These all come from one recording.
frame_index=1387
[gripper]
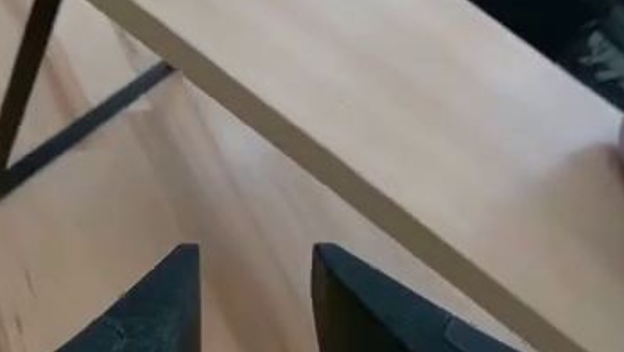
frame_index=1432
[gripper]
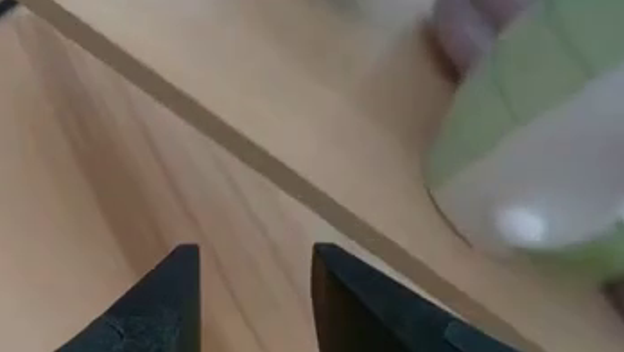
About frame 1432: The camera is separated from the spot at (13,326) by 0.264 meters.
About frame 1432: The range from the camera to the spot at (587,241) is 0.154 meters.
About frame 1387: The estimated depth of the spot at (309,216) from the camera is 0.389 meters.
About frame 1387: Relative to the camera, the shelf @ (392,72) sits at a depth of 0.248 meters.
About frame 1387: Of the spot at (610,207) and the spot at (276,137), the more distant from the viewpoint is the spot at (610,207).
